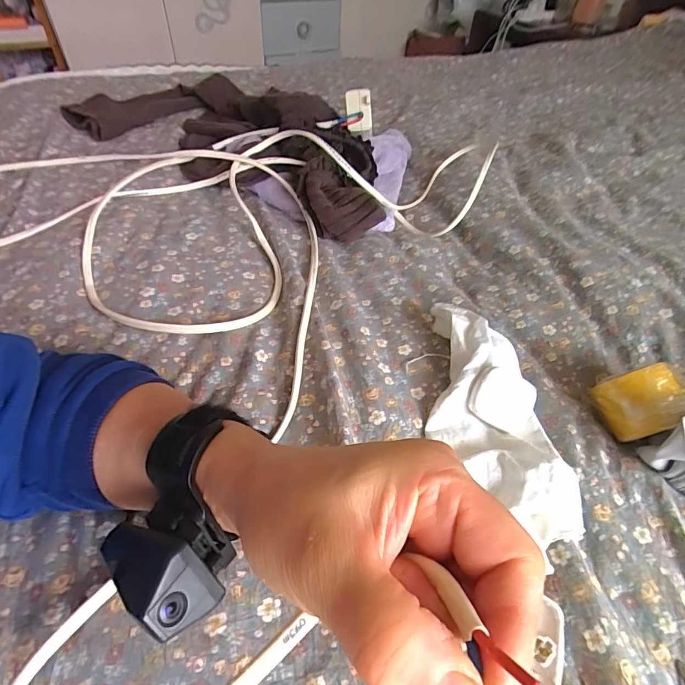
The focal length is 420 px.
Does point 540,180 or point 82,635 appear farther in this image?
point 540,180

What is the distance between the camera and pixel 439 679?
0.106 m

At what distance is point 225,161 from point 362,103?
0.209 metres

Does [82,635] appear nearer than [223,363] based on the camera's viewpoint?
Yes

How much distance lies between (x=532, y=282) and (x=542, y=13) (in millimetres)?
1874

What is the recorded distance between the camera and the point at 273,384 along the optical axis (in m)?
0.354

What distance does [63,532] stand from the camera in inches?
11.08

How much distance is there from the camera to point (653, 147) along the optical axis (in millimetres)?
765

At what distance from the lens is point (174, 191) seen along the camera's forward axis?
0.556m

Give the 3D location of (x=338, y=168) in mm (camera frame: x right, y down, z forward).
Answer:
(-5, -222, 537)

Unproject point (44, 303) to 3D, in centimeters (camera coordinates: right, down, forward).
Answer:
(-28.0, -3.6, 39.7)

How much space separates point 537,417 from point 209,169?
50.0 cm

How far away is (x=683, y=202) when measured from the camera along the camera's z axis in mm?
622

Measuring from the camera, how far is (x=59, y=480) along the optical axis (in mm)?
250

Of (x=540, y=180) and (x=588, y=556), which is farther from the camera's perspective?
(x=540, y=180)

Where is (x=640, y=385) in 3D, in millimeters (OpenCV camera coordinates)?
(231, 33, 328)

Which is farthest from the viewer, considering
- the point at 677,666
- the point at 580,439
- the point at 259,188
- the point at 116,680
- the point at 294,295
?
the point at 259,188

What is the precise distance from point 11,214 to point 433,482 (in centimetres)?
57.8

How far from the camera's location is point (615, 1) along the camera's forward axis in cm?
159.7

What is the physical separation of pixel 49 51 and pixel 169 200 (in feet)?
7.454

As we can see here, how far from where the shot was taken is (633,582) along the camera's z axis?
270mm

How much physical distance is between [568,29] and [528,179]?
62.75 inches

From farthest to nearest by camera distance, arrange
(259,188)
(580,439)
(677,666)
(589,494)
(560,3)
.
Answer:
(560,3) → (259,188) → (580,439) → (589,494) → (677,666)
